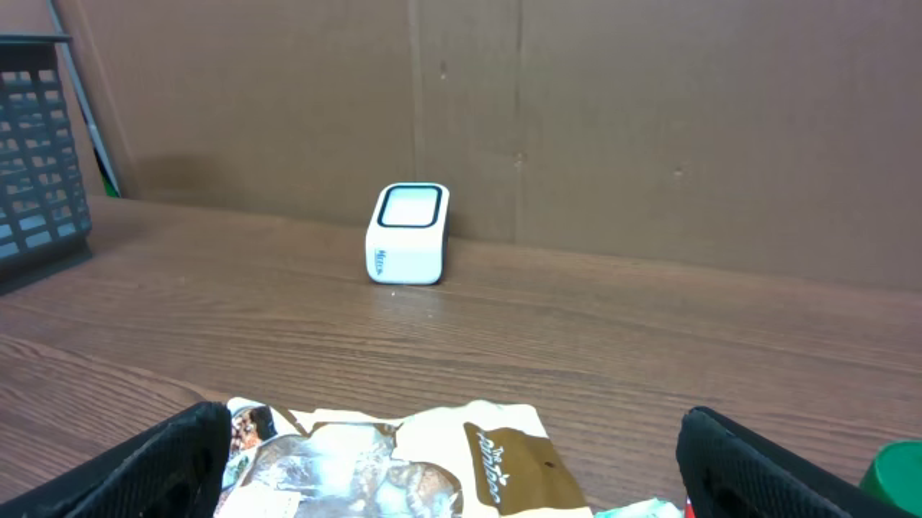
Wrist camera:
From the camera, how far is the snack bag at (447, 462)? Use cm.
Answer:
28 cm
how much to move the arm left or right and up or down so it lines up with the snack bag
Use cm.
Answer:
left: 1 cm, down: 16 cm
